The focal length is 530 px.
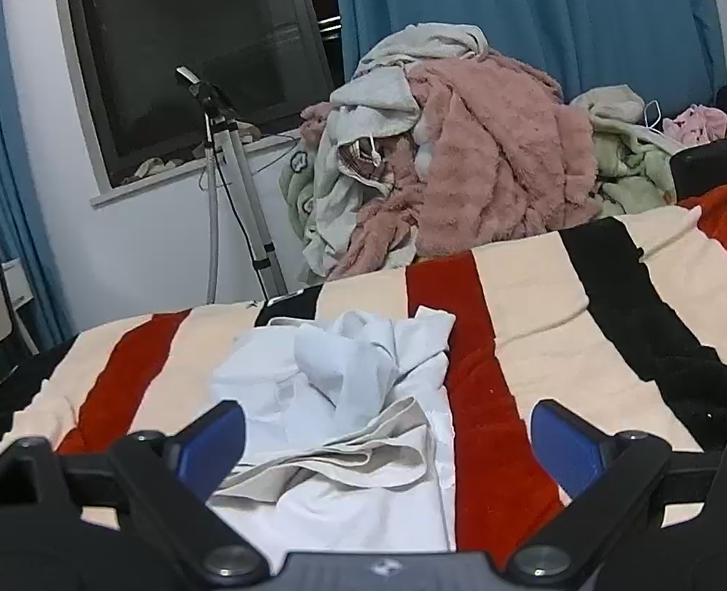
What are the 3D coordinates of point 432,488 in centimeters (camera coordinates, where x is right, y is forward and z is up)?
(4.4, 32.7, -12.6)

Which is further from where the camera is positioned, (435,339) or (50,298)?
(50,298)

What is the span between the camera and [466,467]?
34.4 centimetres

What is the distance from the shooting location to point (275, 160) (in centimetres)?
170.7

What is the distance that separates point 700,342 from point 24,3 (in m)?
2.376

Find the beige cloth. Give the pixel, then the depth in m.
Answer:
[337, 461], 0.353 m

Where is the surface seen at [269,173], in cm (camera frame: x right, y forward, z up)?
(-31.3, 169.9, 40.2)

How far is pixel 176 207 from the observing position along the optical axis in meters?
1.807

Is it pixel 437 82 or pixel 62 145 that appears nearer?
pixel 437 82

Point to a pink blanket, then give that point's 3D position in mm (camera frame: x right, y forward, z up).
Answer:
(494, 153), at (289, 1117, 315)

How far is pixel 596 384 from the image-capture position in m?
0.407

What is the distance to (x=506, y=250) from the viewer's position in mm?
655

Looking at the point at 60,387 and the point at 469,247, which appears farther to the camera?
the point at 469,247

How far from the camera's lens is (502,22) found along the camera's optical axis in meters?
1.537

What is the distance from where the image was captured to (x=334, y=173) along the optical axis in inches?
51.49

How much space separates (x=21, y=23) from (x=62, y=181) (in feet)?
2.323

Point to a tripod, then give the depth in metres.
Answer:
(238, 181), 1.477 metres

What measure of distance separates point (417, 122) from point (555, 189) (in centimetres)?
36.1

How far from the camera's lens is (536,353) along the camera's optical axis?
467 mm

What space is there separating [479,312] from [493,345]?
7.5 cm
